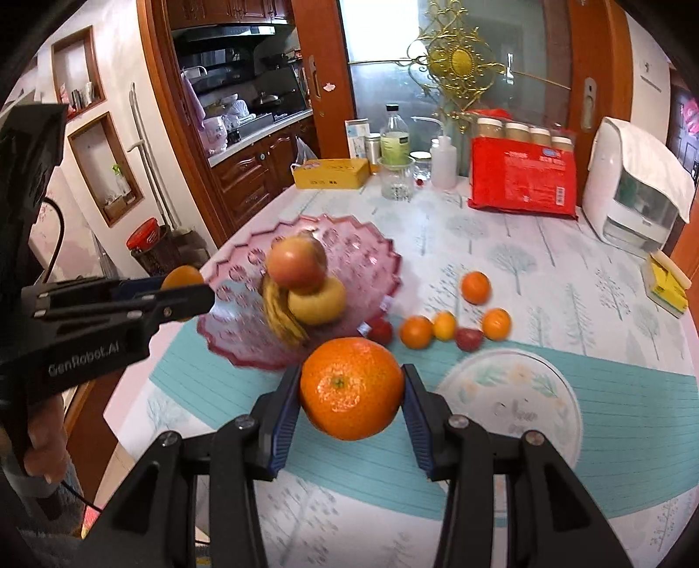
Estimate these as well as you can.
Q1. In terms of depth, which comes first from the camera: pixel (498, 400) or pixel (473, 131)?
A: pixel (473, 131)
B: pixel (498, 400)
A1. B

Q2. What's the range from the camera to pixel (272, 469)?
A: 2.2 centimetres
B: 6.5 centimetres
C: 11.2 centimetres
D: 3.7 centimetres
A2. B

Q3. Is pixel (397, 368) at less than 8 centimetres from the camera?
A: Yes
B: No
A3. B

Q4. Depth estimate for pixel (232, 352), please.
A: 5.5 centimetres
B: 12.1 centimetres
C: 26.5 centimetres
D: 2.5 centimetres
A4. C

